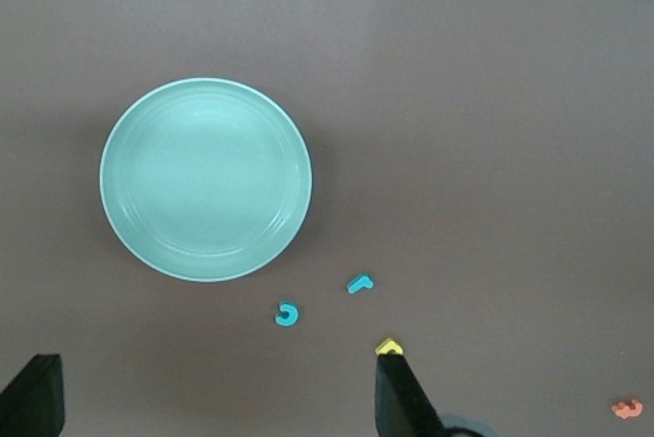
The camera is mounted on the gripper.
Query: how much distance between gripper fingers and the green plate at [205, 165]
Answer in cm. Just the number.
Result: 35.9
